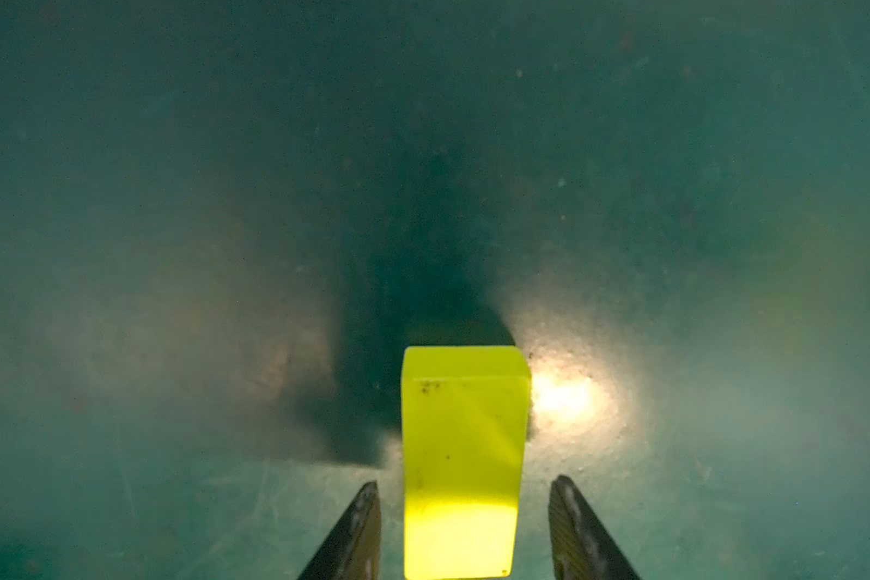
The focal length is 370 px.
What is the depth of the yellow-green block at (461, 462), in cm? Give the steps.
Real span ~ 2.8 cm
Opposite edges: (403, 463), (523, 462)
Span in pixels = sqrt((523 - 403)**2 + (463 - 462)**2) = 120 px
Distance from the camera = focal length * real span / span in pixels = 370 * 2.8 / 120 = 8.6 cm
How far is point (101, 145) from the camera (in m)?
0.073
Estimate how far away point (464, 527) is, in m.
0.091
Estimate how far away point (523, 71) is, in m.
0.077
